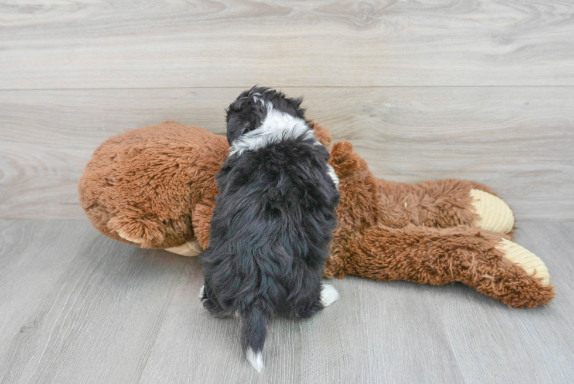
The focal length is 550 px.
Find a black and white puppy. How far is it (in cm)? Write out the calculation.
Pixel: (270, 218)
Edges: (259, 371), (277, 92)
Span in pixels = √((277 - 259)² + (371 - 92)²) = 280 px
Physical span ≈ 30.8 cm
Distance from the camera = focal length × physical span / span in pixels = 550 × 30.8 / 280 = 60.5 cm
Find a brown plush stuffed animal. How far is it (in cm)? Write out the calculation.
Pixel: (367, 213)
Edges: (86, 171), (543, 262)
Span in pixels = √((543 - 86)² + (262 - 171)²) = 466 px
Physical span ≈ 58.3 cm
Distance from the camera = focal length × physical span / span in pixels = 550 × 58.3 / 466 = 68.8 cm
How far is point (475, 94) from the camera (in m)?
0.768
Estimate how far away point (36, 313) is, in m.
0.685
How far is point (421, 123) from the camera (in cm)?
78.7
